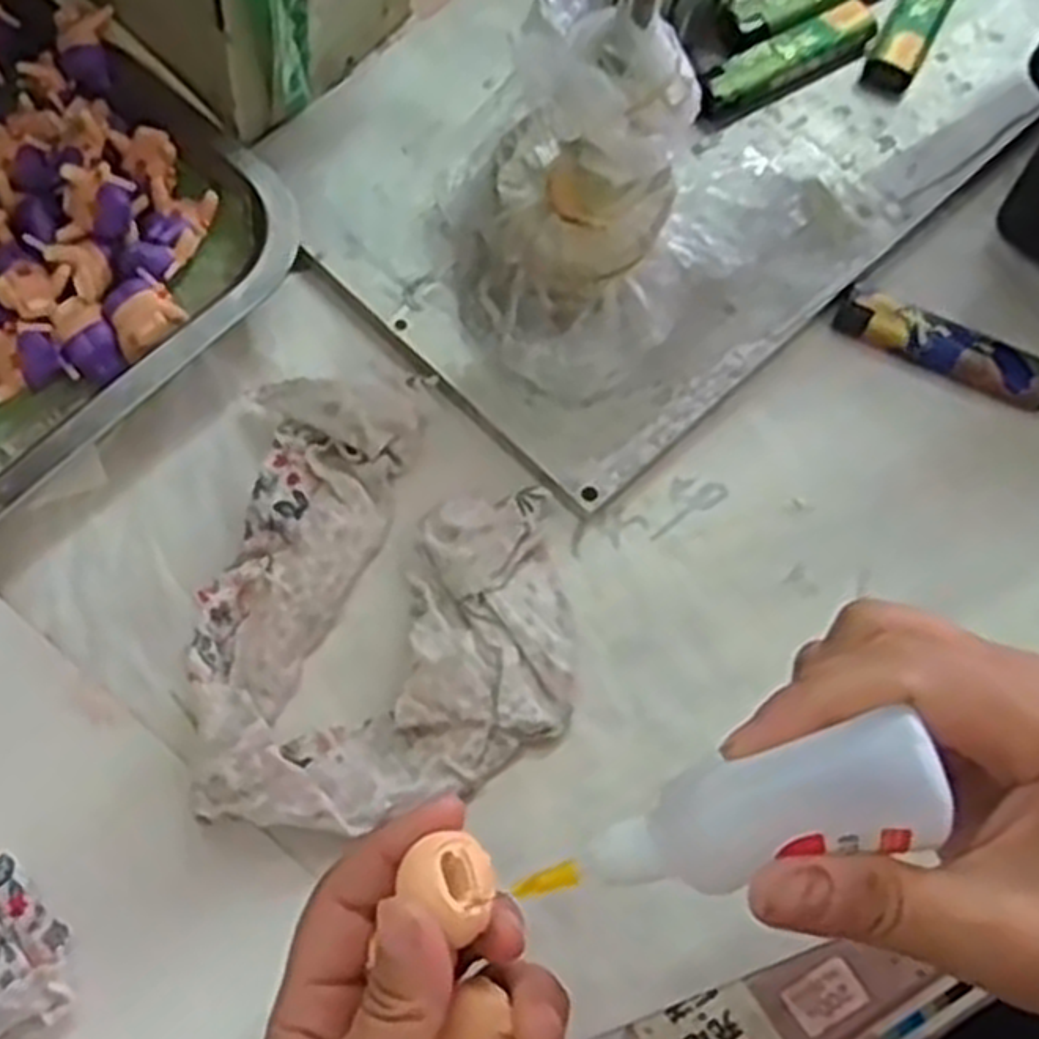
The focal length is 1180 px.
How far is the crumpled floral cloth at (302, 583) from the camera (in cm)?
39.4
